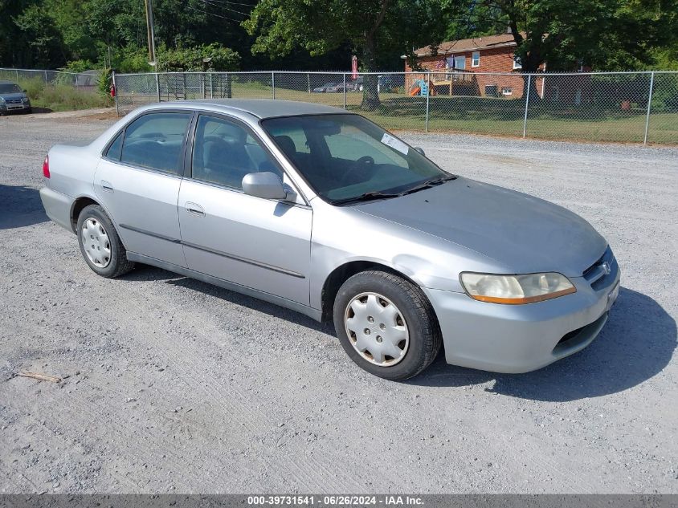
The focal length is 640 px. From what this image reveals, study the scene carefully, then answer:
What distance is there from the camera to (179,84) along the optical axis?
24.4 metres

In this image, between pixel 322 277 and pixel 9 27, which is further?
pixel 9 27

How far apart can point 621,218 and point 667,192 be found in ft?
8.03

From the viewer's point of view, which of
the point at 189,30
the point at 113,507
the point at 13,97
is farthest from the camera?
the point at 189,30

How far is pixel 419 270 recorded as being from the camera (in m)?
3.62

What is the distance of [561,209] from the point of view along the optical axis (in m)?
4.71

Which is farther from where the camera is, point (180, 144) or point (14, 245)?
point (14, 245)

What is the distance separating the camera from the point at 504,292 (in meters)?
3.45

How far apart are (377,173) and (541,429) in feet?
7.03

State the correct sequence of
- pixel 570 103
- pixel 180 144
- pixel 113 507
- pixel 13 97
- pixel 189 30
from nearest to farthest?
pixel 113 507 < pixel 180 144 < pixel 570 103 < pixel 13 97 < pixel 189 30

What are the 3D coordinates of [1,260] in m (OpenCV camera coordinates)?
(-3.36, 0.06, 6.31)

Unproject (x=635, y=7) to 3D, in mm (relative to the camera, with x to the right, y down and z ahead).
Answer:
(14242, -11865, 30553)

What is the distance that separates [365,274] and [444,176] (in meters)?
1.58

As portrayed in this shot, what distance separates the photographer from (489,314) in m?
3.45

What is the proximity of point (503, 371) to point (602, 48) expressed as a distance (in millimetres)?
29756

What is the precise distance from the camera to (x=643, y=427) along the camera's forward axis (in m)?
3.41

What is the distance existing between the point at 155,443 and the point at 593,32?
28857 mm

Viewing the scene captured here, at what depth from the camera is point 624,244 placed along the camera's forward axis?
6.70 metres

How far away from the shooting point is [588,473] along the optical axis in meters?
3.03

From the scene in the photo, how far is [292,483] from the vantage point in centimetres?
299

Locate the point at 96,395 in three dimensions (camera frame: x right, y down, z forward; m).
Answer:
(-1.44, 0.84, 3.77)

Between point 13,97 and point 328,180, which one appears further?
point 13,97

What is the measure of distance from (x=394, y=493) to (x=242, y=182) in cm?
227
